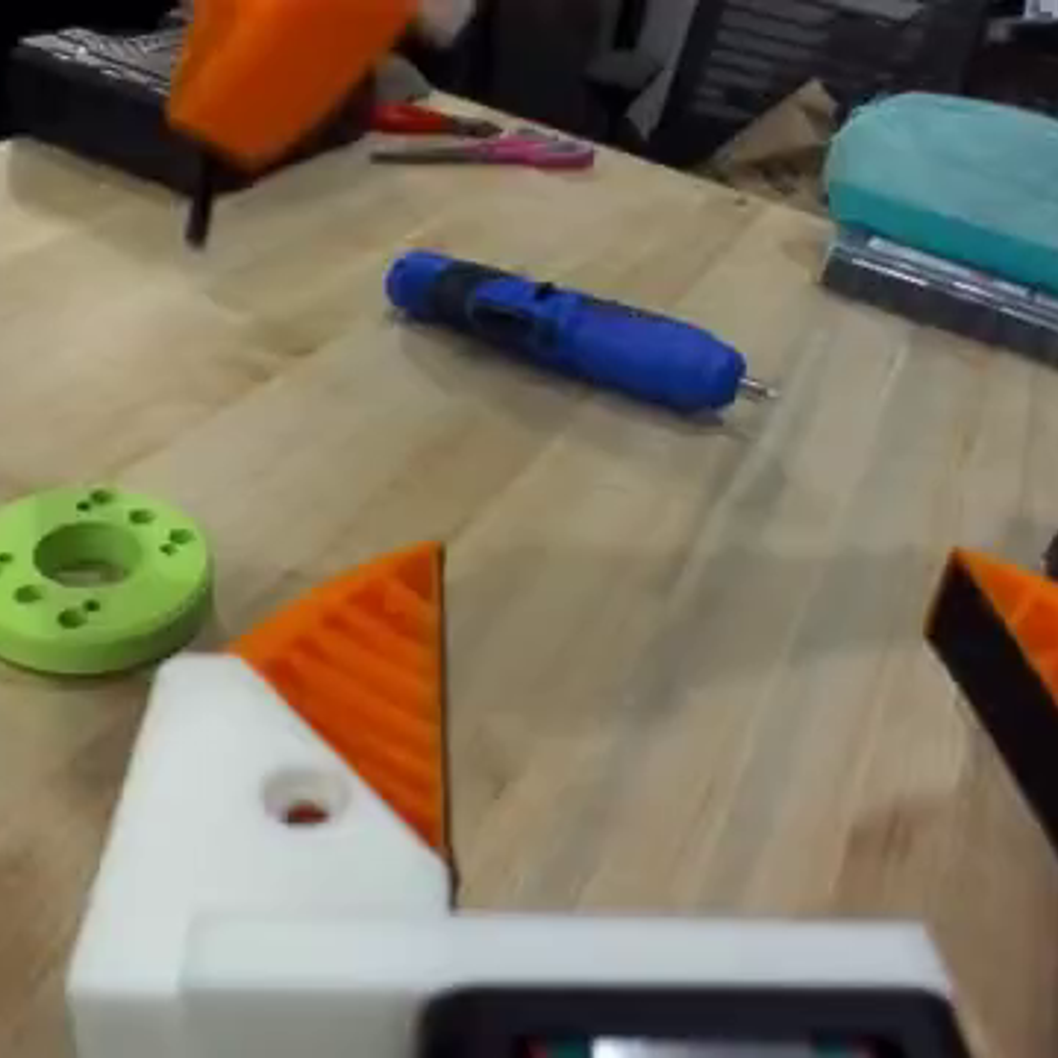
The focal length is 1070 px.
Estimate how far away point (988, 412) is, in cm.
66.0
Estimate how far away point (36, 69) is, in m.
0.710
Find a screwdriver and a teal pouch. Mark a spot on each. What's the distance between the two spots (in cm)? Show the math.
Screwdriver: at (618, 348), depth ≈ 57.0 cm
Teal pouch: at (971, 177), depth ≈ 75.8 cm
Difference in the image plane ≈ 32.0 cm
Depth difference = 75.8 - 57.0 = 18.8 cm
Total distance = √(difference in the image plane² + depth difference²) = √(32.0² + 18.8²) = 37.1 cm
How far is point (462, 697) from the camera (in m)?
0.391
